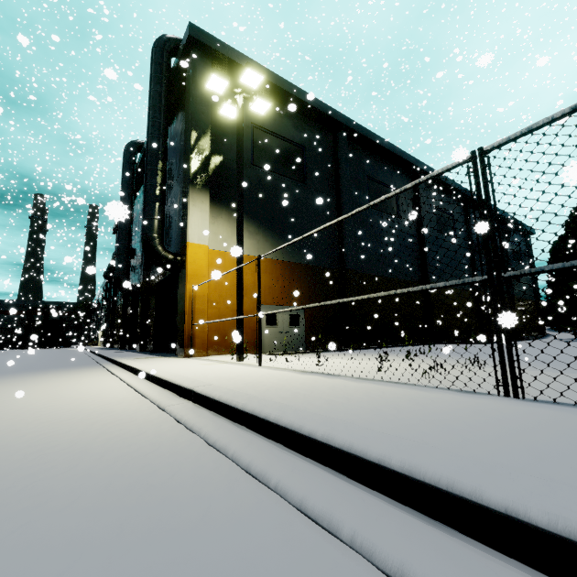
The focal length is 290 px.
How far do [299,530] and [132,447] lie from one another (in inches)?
80.3

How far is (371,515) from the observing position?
152 cm

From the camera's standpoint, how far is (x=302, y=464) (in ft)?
6.91

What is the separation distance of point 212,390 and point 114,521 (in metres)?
2.36

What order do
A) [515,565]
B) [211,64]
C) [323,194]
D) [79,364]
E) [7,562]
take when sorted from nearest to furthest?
[515,565] → [7,562] → [79,364] → [211,64] → [323,194]

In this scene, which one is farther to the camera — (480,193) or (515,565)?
(480,193)

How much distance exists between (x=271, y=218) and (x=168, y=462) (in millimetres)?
14982

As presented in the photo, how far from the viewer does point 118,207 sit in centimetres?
202

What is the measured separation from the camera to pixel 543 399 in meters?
3.14

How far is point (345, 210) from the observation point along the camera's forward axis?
1954 centimetres

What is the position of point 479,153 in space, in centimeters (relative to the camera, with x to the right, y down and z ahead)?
(239, -170, 369)

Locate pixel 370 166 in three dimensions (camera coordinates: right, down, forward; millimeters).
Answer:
(6373, -9541, 22893)

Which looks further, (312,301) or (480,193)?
(312,301)

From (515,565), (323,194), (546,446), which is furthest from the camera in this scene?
(323,194)

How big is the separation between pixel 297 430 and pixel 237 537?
0.93m

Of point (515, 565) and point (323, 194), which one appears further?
point (323, 194)

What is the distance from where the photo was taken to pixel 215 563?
1.31 metres

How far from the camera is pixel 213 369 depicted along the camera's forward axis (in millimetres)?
7175

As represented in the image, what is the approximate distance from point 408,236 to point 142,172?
2323cm

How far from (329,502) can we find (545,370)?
7.43 m

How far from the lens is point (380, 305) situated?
2108cm

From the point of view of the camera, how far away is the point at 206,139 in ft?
46.4

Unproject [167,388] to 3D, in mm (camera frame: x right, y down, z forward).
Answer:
(-2301, 1895, 5533)
